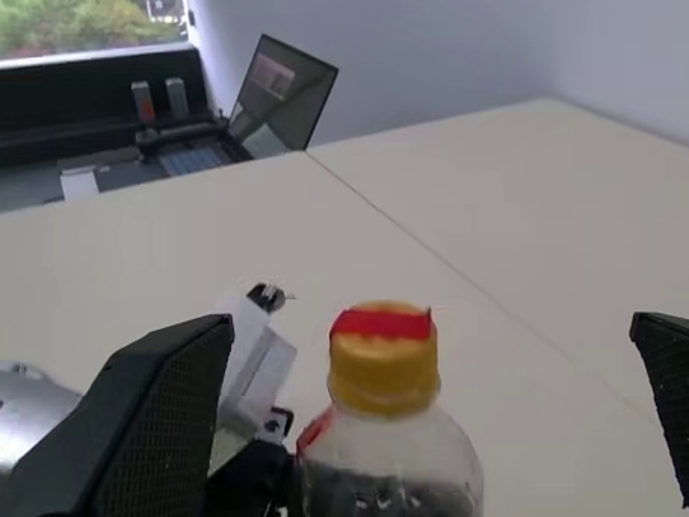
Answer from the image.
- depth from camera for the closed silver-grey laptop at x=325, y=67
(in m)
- I can't see the closed silver-grey laptop here.
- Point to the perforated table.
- I can't find the perforated table in this picture.
